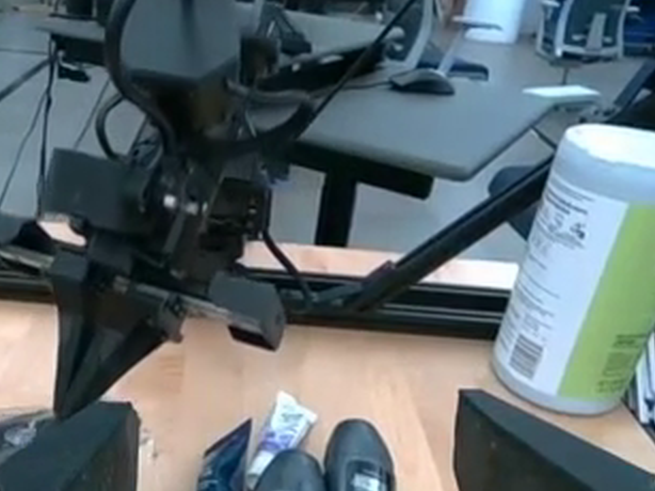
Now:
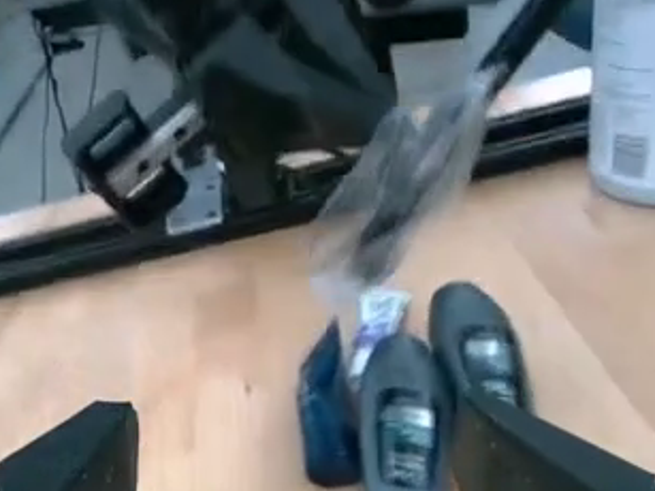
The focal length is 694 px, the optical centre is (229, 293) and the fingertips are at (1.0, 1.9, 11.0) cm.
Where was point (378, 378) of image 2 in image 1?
[273, 483]
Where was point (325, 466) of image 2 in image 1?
out of view
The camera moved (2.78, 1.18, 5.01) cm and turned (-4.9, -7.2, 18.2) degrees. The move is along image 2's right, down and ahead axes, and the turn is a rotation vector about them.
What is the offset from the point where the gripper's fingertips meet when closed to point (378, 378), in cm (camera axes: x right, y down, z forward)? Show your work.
Same point in image 1: (273, 483)
Lens distortion: small
Without the rotation = (273, 483) rotated by (4.9, 7.2, -18.2) degrees = (407, 388)
Parallax in x = 407 - 378 = 29 px
Pixels from centre = 407 - 229 = 178 px
Depth = (focal length * move right - pixels from centre * move ahead) / parallax = (694 * 2.78 - 178 * 5.01) / 29 = (1929.32 - 891.78) / 29 = 1037.54 / 29 = 35.8 cm
Right of the camera = (x - centre x) * depth / focal length = (378 - 229) * 35.8 / 694 = 7.7 cm
Down from the camera = (y - centre y) * depth / focal length = (378 - 293) * 35.8 / 694 = 4.4 cm
Offset = (right, down, depth) - fingertips = (7.7, 4.4, 35.8) - (1.0, 1.9, 11.0) = (6.7, 2.5, 24.8) cm
Between the fingers? no
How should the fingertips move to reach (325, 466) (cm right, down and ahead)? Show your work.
Same point in image 1: out of view, so can't triangulate
Estimated depth ~ 35.1 cm
Right of the camera = (x - centre x) * depth / focal length = (325 - 229) * 35.1 / 694 = 4.9 cm
Down from the camera = (y - centre y) * depth / focal length = (466 - 293) * 35.1 / 694 = 8.7 cm
Offset = (right, down, depth) - fingertips = (4.9, 8.7, 35.1) - (1.0, 1.9, 11.0) = (3.9, 6.8, 24.1) cm
Between the fingers? no
